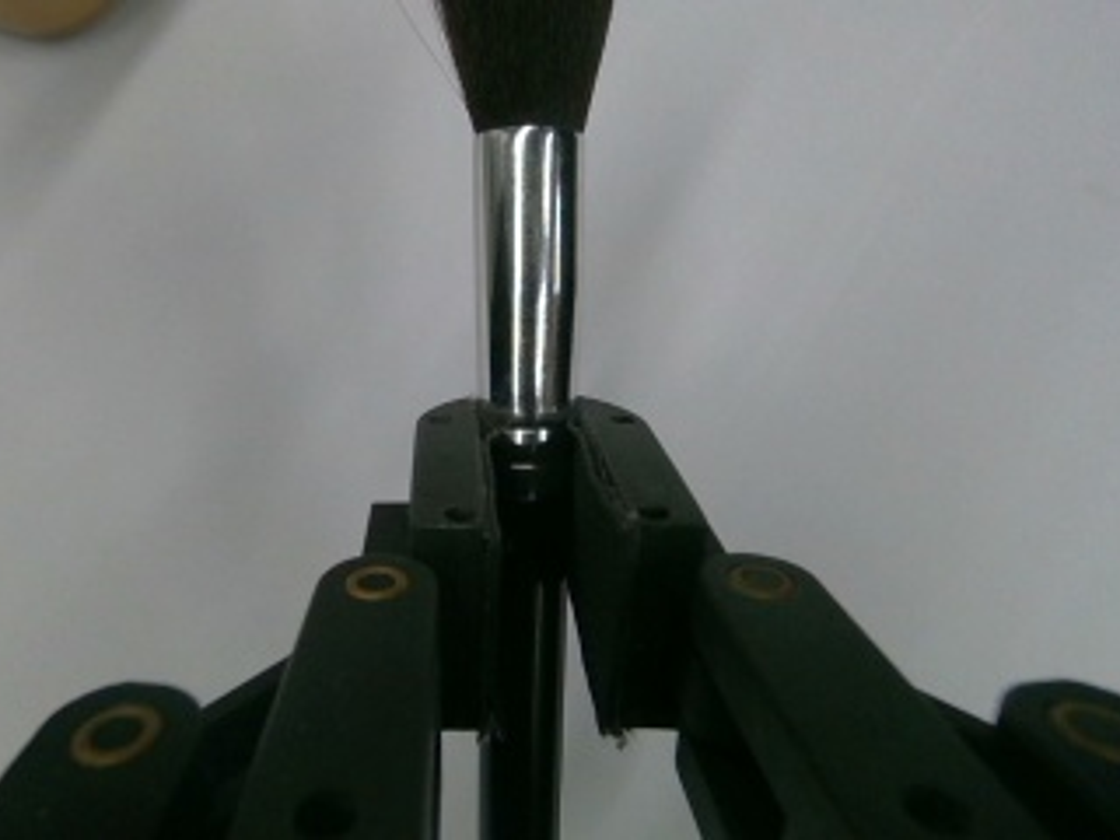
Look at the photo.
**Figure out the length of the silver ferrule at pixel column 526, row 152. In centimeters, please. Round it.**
3

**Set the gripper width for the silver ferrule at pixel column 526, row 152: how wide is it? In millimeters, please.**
10

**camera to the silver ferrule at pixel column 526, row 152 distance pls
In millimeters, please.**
78

